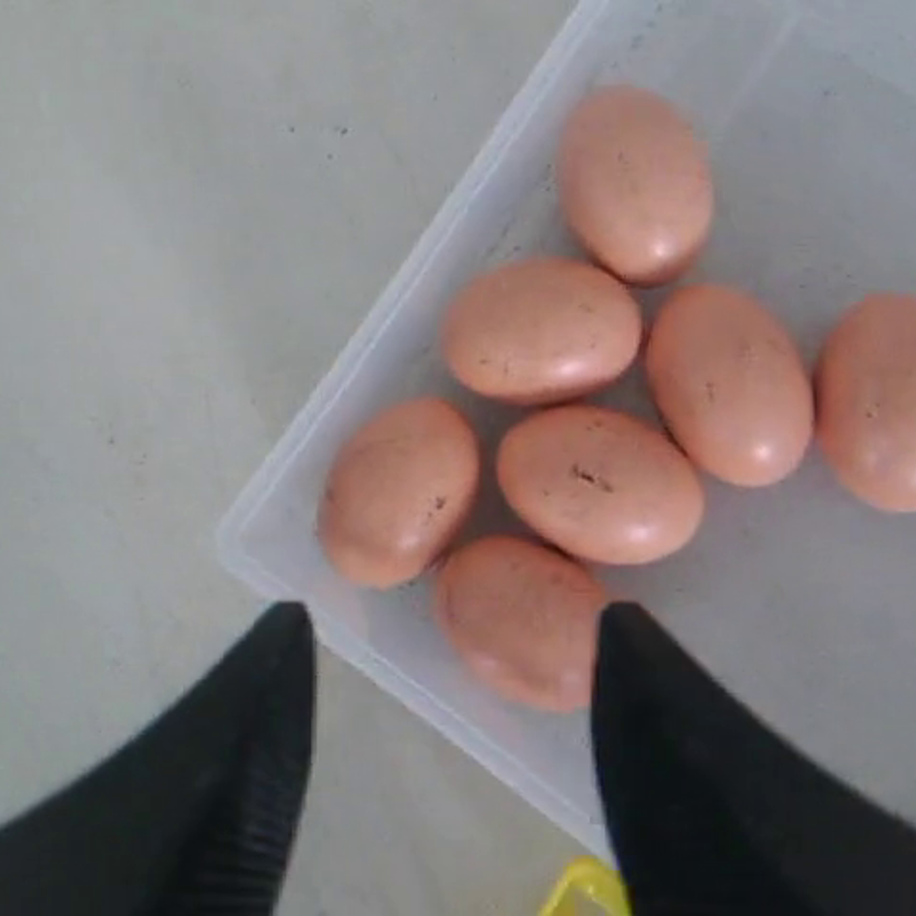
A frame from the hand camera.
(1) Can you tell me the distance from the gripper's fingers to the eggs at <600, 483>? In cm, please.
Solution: 13.5 cm
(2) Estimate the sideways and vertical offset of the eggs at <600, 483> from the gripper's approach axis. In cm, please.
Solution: right 3.8 cm, down 3.1 cm
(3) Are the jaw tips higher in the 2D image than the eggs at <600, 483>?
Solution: no
